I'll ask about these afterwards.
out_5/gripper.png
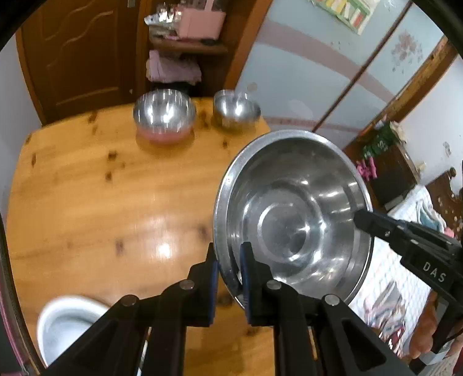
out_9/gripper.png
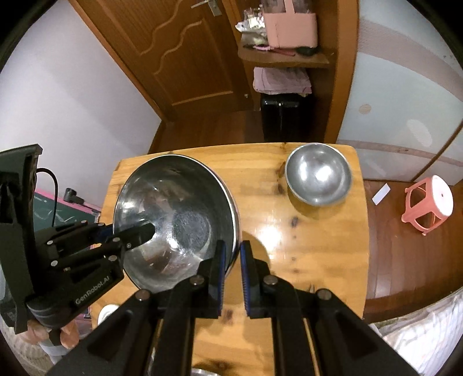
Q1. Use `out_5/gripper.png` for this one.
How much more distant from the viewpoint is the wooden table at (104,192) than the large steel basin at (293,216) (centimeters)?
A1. Around 10.9 centimeters

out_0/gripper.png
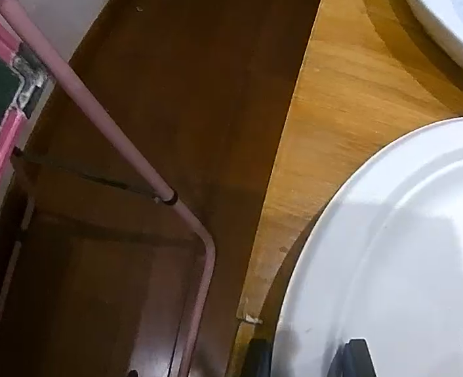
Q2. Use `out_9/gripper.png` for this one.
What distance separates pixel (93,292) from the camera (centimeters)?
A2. Around 6.9 centimeters

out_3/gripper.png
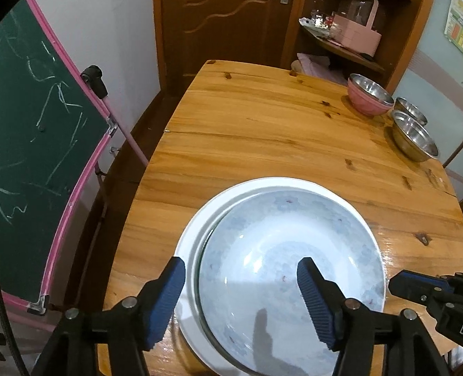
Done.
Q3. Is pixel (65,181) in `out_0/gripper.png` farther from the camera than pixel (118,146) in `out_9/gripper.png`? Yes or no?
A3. No

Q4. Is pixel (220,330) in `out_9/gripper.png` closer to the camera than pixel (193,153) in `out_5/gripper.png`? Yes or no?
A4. Yes

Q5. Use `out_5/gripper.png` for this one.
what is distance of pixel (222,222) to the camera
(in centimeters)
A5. Around 10.6 centimeters

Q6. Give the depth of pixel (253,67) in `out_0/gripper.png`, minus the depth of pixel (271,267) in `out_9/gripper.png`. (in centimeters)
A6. 73.8 centimeters

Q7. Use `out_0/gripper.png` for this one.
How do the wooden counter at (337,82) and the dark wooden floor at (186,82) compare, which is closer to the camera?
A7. The wooden counter

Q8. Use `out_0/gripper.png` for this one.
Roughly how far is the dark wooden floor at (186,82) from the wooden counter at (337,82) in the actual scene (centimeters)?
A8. Around 85.3 centimeters

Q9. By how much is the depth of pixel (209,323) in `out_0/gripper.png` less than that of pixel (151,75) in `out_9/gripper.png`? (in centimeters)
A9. 22.6 centimeters

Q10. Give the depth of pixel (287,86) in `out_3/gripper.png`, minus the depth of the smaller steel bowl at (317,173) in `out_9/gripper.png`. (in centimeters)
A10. 15.9 centimeters

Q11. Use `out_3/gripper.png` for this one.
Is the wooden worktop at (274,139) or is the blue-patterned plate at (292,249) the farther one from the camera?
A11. The wooden worktop

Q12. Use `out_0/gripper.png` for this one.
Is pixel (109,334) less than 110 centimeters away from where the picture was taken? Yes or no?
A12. Yes

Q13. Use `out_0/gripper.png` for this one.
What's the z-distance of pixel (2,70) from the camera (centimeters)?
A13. Around 30.0 centimeters

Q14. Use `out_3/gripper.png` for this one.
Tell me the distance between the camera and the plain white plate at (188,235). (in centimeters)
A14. Around 19.7 centimeters

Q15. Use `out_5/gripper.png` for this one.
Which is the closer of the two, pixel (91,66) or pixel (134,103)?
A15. Pixel (91,66)

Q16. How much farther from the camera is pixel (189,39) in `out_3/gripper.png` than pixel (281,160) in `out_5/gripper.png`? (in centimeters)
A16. 101.6 centimeters

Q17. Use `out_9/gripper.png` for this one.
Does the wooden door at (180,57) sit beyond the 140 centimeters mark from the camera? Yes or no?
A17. No

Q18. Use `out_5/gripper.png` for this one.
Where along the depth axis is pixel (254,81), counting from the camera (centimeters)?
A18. Around 75.1 centimeters

